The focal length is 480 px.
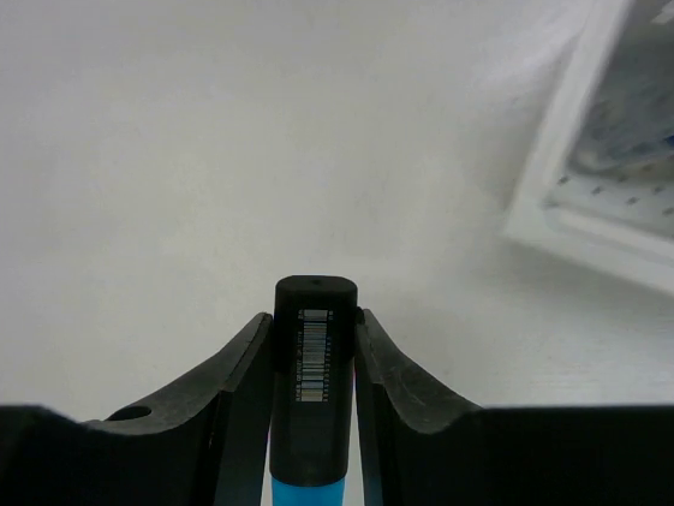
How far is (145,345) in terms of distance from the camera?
0.408 metres

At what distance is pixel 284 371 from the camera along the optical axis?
139 millimetres

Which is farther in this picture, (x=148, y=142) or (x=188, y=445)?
(x=148, y=142)

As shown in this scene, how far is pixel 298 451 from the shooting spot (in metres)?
0.146

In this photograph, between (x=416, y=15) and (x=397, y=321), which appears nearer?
(x=416, y=15)

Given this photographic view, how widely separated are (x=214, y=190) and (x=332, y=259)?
10.6 cm

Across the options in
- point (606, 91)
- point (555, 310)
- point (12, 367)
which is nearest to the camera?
point (606, 91)

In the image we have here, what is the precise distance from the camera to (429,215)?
0.303 metres

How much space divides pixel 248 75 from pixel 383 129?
10.7 cm

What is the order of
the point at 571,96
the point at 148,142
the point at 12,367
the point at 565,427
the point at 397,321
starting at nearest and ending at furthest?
the point at 565,427, the point at 571,96, the point at 397,321, the point at 148,142, the point at 12,367

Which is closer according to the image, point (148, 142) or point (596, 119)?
point (596, 119)

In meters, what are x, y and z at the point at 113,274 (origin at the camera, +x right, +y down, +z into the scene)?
(-0.194, 0.019, 0.409)

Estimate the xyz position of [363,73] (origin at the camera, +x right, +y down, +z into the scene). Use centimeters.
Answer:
(1.7, -11.4, 30.4)

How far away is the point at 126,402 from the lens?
0.428m

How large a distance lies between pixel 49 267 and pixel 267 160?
0.827 feet

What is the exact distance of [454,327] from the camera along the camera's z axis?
0.308 m

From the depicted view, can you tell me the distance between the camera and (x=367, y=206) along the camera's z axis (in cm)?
31.7

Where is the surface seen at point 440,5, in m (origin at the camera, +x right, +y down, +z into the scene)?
(0.061, -0.147, 0.282)

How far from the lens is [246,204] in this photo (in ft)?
1.148

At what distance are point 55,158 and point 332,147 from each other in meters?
0.262

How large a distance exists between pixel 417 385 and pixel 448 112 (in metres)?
0.237

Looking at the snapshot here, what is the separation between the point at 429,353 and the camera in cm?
31.7

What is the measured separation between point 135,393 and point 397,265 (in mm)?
273
